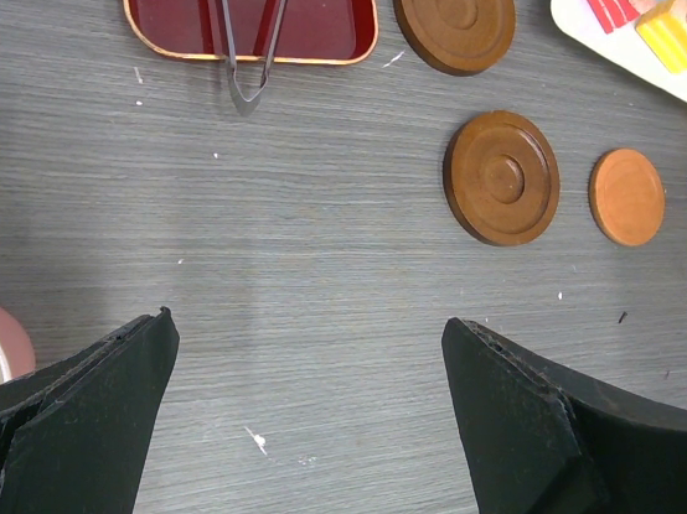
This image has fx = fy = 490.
- In a vertically flipped version of this photo, is the coaster at <501, 182> on the left or right?
- right
- Would a gripper starting at the right edge of the image have more or less risk of hitting the coaster at <501, 182> than one at the left edge?
- more
